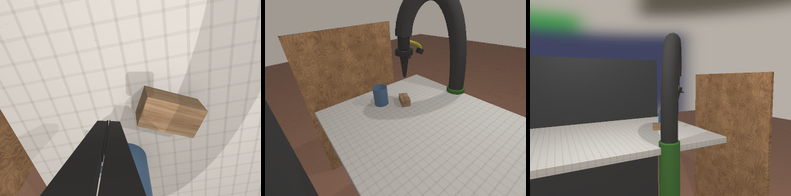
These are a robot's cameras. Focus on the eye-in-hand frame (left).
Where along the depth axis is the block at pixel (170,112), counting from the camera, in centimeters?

~20.3 cm

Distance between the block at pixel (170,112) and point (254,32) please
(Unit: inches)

~5.2 in

